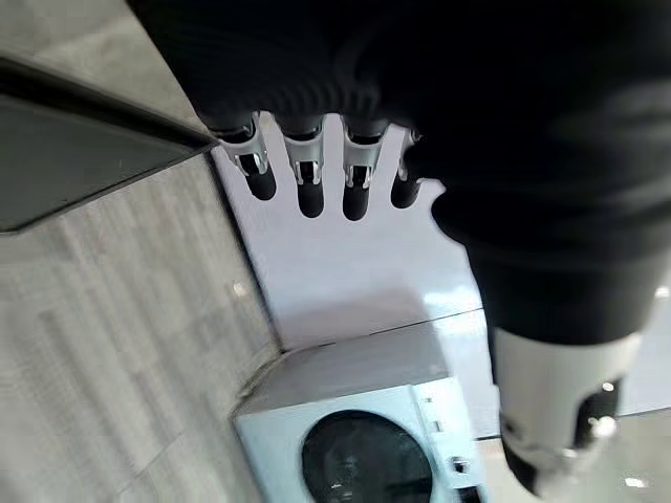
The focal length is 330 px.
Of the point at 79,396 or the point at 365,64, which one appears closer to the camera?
the point at 365,64

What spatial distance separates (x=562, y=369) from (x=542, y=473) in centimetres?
3.2

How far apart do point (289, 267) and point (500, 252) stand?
1.512 meters

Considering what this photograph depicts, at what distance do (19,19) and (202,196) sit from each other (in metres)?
1.429

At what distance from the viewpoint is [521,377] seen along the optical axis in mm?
72

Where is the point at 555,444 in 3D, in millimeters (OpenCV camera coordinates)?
(46, 38, 72)

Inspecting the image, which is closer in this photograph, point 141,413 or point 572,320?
point 572,320

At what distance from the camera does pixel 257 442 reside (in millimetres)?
1087

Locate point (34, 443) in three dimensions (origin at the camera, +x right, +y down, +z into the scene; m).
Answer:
(-0.592, 0.329, 0.617)

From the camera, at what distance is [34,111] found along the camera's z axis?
0.211m

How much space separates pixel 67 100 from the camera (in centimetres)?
21.4

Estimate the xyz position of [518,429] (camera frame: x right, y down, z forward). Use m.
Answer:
(0.041, 0.037, 0.078)

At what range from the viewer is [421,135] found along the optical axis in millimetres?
67

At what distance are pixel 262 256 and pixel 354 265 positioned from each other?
44.7 centimetres

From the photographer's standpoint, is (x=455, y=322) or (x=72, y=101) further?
(x=455, y=322)

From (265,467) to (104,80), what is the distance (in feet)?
3.883

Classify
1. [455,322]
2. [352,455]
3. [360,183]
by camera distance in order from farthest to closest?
1. [455,322]
2. [352,455]
3. [360,183]

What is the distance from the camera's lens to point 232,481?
1.076 meters

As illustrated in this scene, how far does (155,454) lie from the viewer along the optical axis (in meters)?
0.855

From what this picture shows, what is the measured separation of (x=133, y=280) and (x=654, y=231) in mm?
1146

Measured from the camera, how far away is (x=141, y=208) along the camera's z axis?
1.098 meters

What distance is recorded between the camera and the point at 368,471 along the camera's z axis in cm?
101.7

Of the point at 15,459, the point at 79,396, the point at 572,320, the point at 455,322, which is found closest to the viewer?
the point at 572,320
